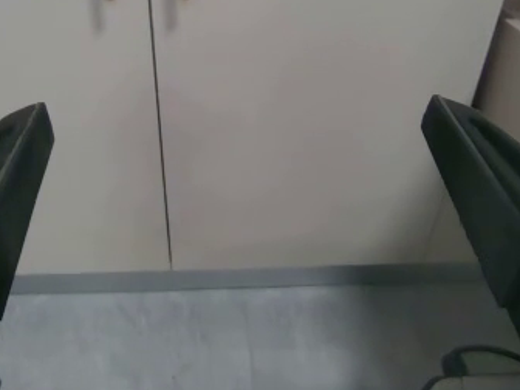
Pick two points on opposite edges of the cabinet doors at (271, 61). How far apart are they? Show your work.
Physical span ≈ 37.6 cm
Opposite edges: (158, 61), (482, 61)
Span in the image = 482 - 158 = 324 px
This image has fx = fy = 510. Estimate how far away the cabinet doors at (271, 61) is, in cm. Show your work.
Distance = focal length × physical span / span in the image = 510 × 37.6 / 324 = 59.2 cm
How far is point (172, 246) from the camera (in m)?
0.76
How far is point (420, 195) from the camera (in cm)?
70.6
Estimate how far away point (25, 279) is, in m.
0.85
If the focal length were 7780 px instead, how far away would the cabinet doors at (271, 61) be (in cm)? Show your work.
Distance = focal length × physical span / span in the image = 7780 × 37.6 / 324 = 902.9 cm
